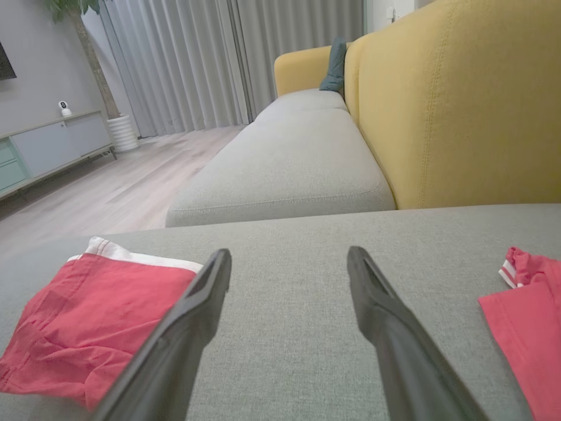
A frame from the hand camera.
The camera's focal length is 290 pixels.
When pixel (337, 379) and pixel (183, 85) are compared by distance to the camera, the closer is pixel (337, 379).
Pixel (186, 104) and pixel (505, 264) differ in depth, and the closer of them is pixel (505, 264).
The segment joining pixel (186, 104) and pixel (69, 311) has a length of 4016 mm.
